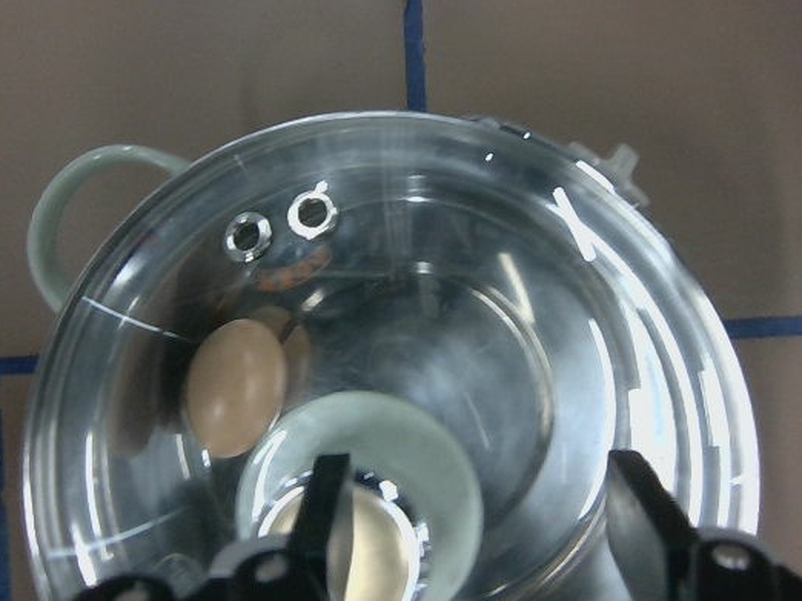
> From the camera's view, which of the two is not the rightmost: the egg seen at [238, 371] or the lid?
the egg
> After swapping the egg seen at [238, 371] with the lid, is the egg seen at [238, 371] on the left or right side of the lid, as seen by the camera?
right
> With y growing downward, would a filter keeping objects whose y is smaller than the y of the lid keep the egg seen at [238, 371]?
no
